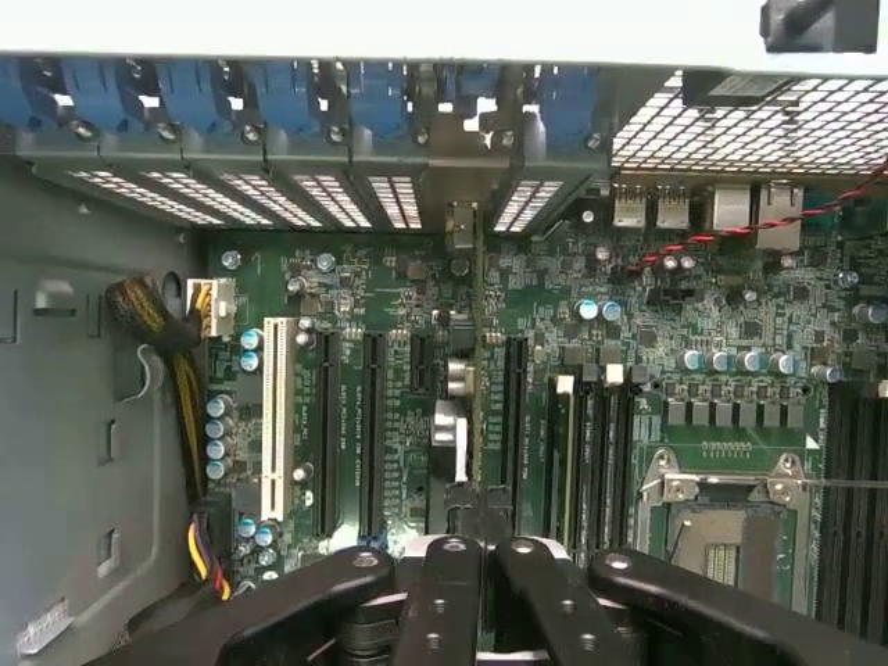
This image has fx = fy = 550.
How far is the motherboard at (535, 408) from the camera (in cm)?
24.1
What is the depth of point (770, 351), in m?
0.238
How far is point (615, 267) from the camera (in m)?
0.237
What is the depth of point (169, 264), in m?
0.219
